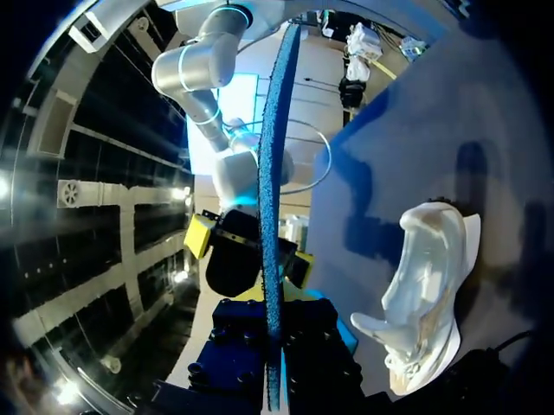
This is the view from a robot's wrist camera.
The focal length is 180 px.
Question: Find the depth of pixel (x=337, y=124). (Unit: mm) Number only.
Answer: 2085

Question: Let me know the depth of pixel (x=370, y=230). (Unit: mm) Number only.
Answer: 406

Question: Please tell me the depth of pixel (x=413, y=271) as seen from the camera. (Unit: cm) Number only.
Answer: 17.0

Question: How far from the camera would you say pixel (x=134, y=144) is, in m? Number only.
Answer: 3.072

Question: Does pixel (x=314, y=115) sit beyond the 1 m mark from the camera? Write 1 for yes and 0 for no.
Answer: 1

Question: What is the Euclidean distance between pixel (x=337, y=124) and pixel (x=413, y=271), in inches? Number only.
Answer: 92.6

